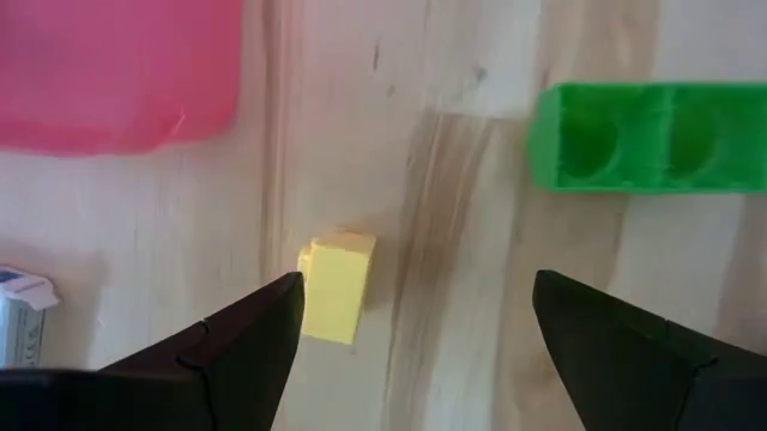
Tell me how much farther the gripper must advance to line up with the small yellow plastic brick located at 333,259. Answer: Roughly 0.7 inches.
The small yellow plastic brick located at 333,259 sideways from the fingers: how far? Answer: Approximately 1.1 inches to the left.
